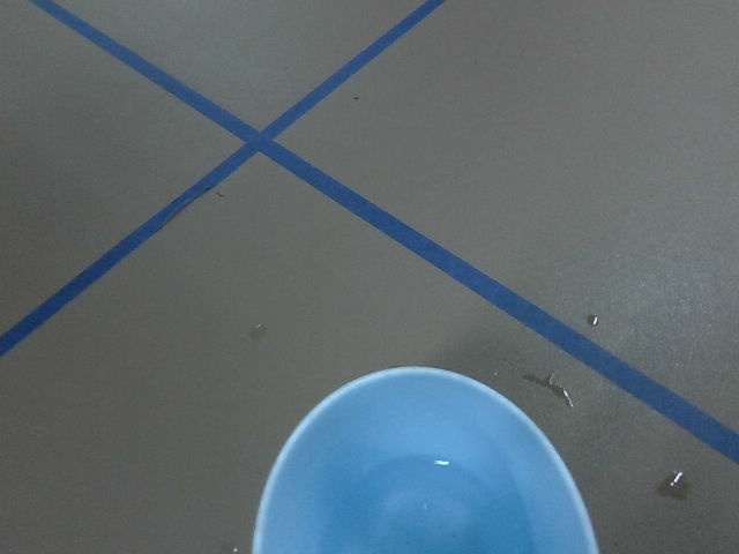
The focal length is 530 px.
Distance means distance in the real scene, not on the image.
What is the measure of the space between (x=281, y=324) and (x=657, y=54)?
256 millimetres

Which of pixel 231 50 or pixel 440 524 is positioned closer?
pixel 440 524

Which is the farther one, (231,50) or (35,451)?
(231,50)

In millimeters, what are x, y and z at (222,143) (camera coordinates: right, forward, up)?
(-82, 295, 73)

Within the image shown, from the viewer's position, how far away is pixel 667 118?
10.69 inches

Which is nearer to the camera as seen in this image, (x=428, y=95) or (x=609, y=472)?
(x=609, y=472)

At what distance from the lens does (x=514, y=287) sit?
0.229 metres

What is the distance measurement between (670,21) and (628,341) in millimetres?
214

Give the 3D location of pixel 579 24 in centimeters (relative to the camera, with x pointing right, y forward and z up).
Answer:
(12.5, 31.8, 15.0)

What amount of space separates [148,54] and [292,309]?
223 mm

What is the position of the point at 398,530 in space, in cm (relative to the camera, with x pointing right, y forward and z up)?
(1.0, 18.2, -8.7)

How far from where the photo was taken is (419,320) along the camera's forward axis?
0.226 m

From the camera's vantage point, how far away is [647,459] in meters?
0.188

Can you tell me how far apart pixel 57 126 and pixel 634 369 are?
334 millimetres

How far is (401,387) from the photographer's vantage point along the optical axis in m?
0.177

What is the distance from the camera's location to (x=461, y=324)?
0.223 metres

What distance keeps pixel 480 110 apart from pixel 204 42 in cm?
18.9

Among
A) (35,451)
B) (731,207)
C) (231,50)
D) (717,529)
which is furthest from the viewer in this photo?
(231,50)

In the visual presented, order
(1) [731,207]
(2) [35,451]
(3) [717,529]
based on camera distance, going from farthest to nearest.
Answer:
(1) [731,207]
(2) [35,451]
(3) [717,529]

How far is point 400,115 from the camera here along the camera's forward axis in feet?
0.959

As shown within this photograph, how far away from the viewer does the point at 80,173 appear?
11.56 inches

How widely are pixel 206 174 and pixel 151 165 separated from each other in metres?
0.034

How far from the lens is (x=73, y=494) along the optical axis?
0.662 ft
